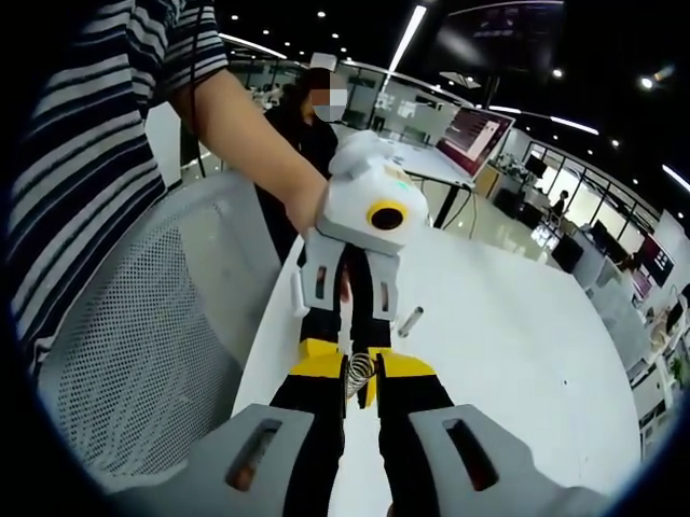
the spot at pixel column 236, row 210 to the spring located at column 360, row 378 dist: 25.2 centimeters
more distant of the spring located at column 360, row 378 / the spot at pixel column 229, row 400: the spot at pixel column 229, row 400
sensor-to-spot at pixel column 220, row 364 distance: 21.2 centimeters
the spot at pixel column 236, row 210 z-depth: 26.5 centimeters
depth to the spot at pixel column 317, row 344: 14.2 centimeters
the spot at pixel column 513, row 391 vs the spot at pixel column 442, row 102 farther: the spot at pixel column 442, row 102
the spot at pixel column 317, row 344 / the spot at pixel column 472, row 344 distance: 30.0 centimeters
